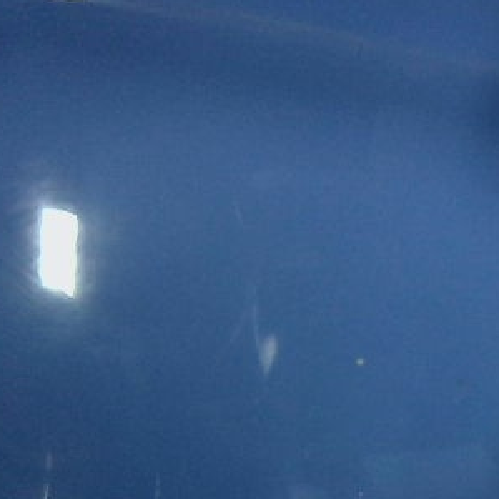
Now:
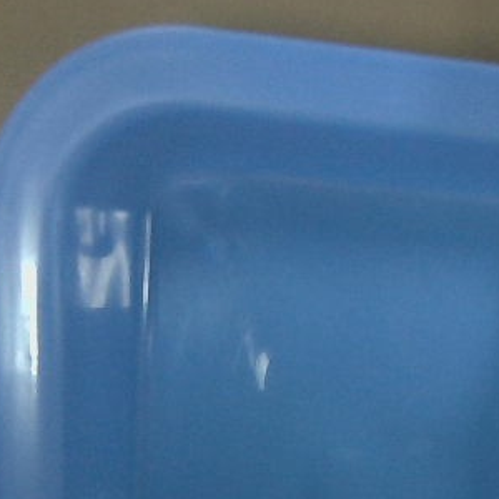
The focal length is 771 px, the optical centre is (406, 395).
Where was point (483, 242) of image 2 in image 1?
[311, 78]
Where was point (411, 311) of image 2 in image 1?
[216, 163]
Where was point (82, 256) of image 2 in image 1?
out of view
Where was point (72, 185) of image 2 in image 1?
out of view
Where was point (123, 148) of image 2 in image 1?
out of view
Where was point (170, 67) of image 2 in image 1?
out of view
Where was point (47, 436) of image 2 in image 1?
out of view
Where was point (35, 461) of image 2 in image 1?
out of view
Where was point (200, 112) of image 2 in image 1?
out of view
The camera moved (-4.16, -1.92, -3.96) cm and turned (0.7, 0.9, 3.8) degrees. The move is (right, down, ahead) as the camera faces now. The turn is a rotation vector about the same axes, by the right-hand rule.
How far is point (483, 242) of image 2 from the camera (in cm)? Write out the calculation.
Match in image 1: (311, 78)
Lens distortion: small
Corrected for the turn = (311, 78) rotated by (-0.7, -0.9, -3.8) degrees = (279, 96)
Parallax in x = 279 − 483 = -204 px
Pixels from centre = 279 − 406 = -127 px
Depth = (focal length × move right − pixels from centre × move ahead) / parallax = (771 × (-4.16) − (-127) × (-3.96)) / (-204) = (-3207.36 − 502.92) / (-204) = -3710.28 / (-204) = 18.2 cm
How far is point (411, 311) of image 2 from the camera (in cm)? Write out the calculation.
Match in image 1: (216, 163)
Lens distortion: small
Corrected for the turn = (216, 163) rotated by (-0.7, -0.9, -3.8) degrees = (189, 186)
Parallax in x = 189 − 411 = -222 px
Pixels from centre = 189 − 406 = -217 px
Depth = (focal length × move right − pixels from centre × move ahead) / parallax = (771 × (-4.16) − (-217) × (-3.96)) / (-222) = (-3207.36 − 859.32) / (-222) = -4066.68 / (-222) = 18.3 cm
